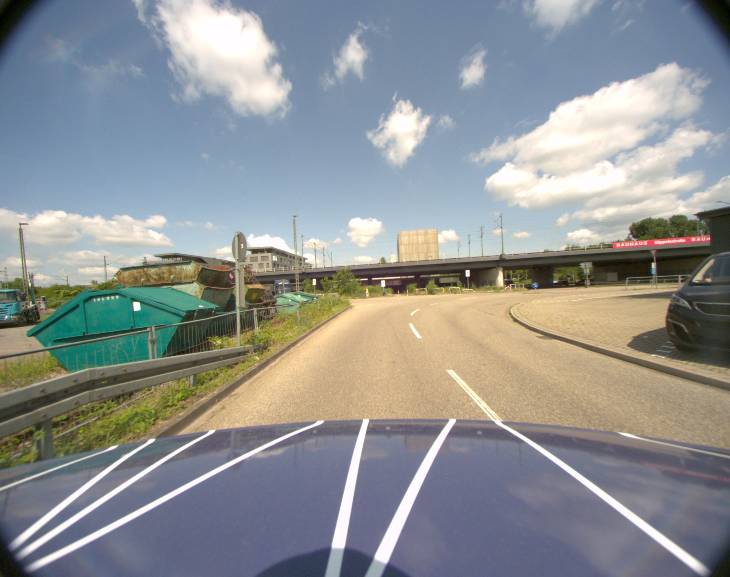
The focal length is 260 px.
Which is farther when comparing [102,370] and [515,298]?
[515,298]

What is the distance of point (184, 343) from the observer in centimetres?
685

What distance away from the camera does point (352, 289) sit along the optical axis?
44.5m

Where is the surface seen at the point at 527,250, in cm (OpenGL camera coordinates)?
(3121, 787, -4951)

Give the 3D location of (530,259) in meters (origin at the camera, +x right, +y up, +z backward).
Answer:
(32.77, 6.34, -51.33)

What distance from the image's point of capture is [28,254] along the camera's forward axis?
86.7 feet

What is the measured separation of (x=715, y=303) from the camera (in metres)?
4.10

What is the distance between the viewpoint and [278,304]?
17.8 m

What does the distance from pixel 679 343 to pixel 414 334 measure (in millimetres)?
5618

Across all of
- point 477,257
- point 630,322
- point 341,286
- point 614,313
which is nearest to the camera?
point 630,322

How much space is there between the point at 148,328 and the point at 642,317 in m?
14.6

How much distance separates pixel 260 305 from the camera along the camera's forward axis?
12.5 m

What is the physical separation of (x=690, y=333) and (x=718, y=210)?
11.0 meters

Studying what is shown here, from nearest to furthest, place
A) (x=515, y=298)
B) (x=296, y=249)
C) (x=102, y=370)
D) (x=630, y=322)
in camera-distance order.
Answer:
(x=102, y=370) < (x=630, y=322) < (x=515, y=298) < (x=296, y=249)

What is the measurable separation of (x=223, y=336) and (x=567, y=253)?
5838cm

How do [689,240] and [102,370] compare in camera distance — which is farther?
[689,240]

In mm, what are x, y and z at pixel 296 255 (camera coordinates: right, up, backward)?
(-7815, 4017, -28829)

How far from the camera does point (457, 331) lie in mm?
8889

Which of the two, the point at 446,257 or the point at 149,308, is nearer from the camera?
the point at 149,308

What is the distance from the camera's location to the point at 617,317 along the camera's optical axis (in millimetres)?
8861

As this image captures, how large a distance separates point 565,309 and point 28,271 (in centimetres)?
4649

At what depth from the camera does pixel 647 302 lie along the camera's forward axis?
38.1 feet

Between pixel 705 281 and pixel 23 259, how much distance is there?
153 feet
